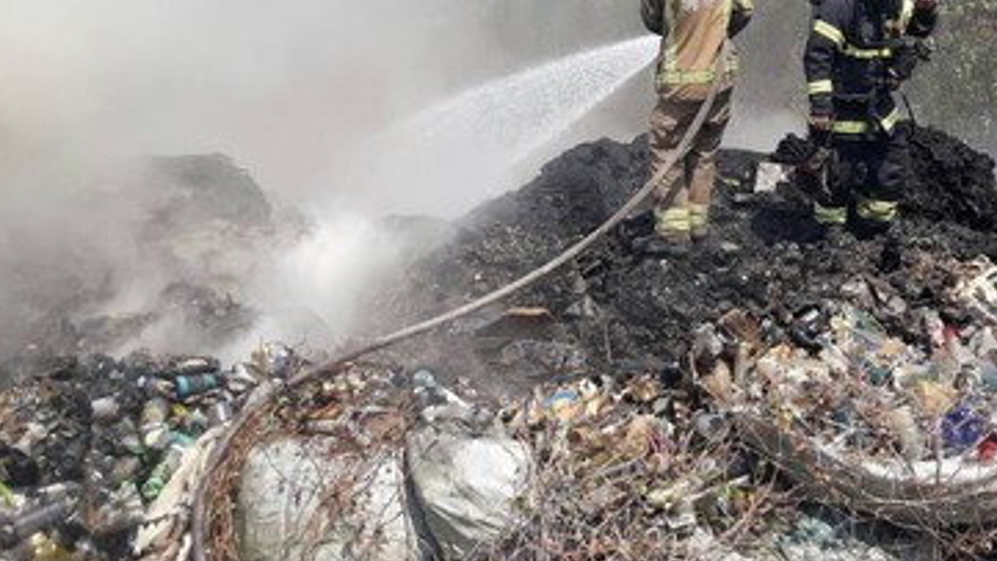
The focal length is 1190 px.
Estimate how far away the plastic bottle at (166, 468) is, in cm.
442.6
